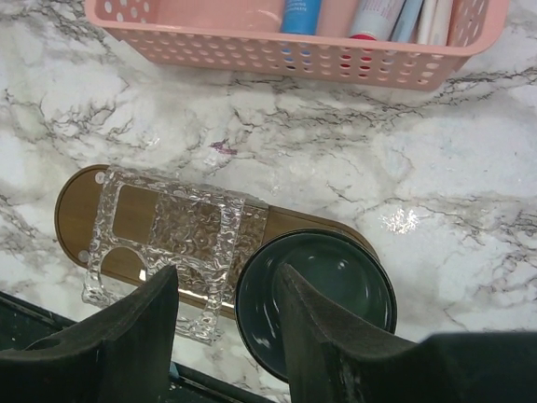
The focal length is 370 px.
- sideways move to the dark green cup located at (332,280) (m): 0.08 to the right
- the brown tray located at (75,210) fingertip range (m): 0.26
- fingers to the dark green cup located at (332,280) forward along the gripper's axis (m): 0.07
